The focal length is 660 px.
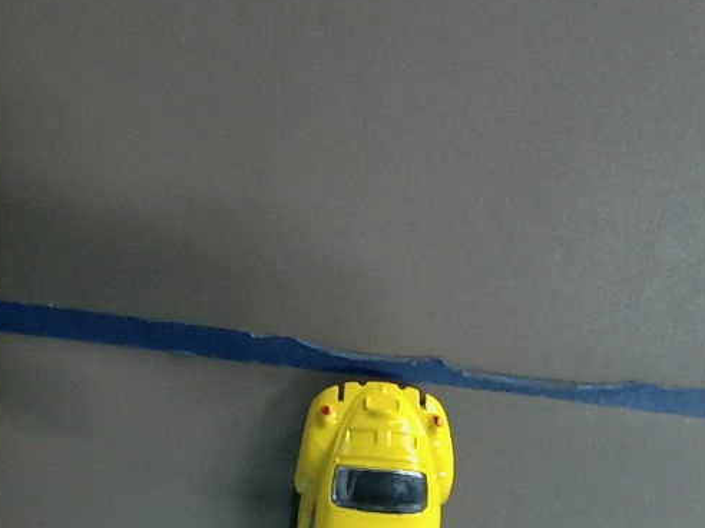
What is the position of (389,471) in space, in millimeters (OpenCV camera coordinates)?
(10, 57, 180)

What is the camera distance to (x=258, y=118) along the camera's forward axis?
0.189 m

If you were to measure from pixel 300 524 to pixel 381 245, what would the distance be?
0.085 m

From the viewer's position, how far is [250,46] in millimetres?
185

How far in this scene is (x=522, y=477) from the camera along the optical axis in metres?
0.219

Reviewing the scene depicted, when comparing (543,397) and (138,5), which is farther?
(543,397)

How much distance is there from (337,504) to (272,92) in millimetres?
115

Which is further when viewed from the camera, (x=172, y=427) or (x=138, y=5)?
(x=172, y=427)

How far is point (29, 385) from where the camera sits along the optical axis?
20.5 centimetres

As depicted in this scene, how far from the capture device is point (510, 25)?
18.6 cm

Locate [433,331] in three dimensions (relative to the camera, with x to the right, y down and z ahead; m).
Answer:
(0.025, 0.021, 0.206)

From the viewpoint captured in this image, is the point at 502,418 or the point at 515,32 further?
the point at 502,418

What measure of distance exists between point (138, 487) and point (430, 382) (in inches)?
3.98

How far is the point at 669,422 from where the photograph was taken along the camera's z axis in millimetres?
216

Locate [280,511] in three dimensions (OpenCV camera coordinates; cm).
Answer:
(-2.4, 8.2, 21.8)

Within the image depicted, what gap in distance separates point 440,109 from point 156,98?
0.080 metres

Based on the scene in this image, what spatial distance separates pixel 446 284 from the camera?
20.3 cm

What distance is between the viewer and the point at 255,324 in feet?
0.666

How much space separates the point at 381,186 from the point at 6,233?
4.38 inches

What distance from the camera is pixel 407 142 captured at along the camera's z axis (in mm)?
193

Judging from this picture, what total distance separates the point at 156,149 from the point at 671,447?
0.188 metres
